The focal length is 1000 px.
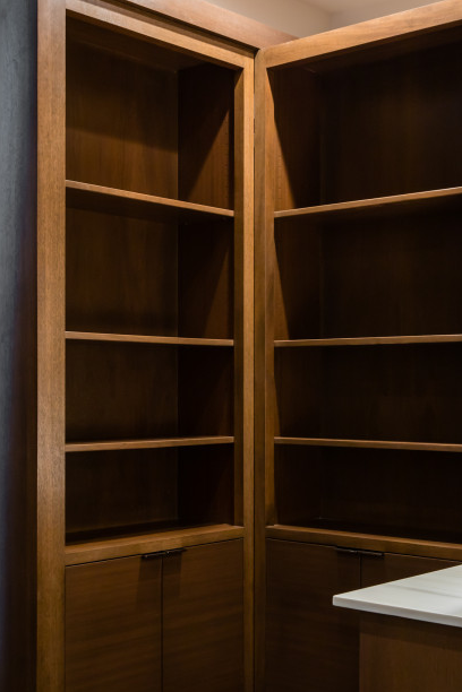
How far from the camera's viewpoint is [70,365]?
294 centimetres

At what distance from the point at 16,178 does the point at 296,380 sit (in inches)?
45.5

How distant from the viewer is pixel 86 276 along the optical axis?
2999mm

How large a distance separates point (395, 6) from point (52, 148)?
1749mm

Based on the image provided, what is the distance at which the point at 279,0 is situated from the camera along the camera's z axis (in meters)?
3.71

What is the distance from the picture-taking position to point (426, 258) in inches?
125

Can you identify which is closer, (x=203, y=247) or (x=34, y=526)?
(x=34, y=526)

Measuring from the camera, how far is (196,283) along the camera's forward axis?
325 cm

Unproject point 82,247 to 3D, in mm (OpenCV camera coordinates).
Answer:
(-446, -296, 2986)

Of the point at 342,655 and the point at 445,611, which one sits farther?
the point at 342,655

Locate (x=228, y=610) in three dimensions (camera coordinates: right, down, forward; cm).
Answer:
(-1, 80, 300)

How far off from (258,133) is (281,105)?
16 centimetres

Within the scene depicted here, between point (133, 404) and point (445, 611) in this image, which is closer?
point (445, 611)

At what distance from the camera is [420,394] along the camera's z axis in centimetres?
315

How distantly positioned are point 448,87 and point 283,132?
53cm

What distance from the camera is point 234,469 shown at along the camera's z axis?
10.1ft

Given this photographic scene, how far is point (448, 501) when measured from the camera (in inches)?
121

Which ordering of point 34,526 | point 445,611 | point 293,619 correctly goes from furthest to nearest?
1. point 293,619
2. point 34,526
3. point 445,611

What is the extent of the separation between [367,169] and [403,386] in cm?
74

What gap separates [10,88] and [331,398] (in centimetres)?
147

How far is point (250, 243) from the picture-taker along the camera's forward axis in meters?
3.12

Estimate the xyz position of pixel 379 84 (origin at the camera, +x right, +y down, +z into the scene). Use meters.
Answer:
(0.49, -0.86, 3.31)

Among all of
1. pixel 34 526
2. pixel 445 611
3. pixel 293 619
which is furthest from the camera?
pixel 293 619
